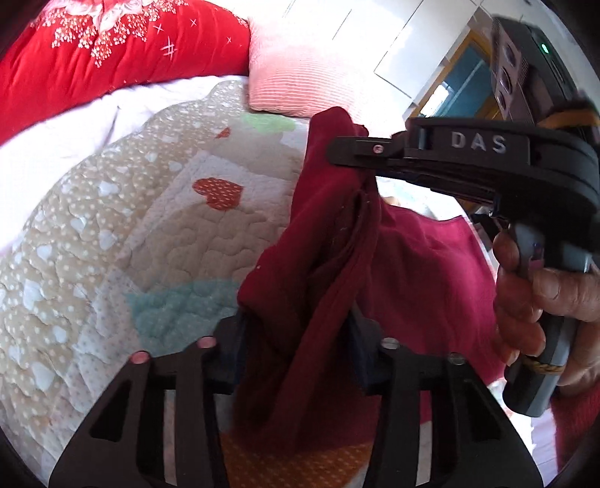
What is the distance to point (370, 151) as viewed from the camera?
0.11 m

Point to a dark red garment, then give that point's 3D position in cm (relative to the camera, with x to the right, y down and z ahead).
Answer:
(338, 263), at (2.0, 0.8, 11.1)

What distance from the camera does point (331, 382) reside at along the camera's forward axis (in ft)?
0.34

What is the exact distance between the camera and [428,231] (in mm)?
272

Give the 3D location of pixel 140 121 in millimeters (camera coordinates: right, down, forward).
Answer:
(-179, -144, 191)

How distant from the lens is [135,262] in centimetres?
11.7

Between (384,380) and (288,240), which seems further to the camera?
(288,240)

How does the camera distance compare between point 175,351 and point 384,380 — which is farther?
point 175,351

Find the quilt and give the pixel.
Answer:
[124, 240]

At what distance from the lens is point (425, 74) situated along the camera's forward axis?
1.34 m

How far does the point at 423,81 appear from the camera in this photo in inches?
54.77

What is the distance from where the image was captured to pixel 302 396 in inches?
3.43

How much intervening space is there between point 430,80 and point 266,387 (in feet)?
7.85

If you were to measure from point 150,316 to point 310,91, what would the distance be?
37.0cm

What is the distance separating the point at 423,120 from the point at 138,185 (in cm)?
19.1

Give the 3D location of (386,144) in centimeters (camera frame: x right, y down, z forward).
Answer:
(4.5, -5.1, 10.1)

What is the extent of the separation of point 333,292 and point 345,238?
29 millimetres

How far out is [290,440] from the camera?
7.6 cm

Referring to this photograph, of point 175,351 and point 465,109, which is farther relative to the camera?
point 465,109
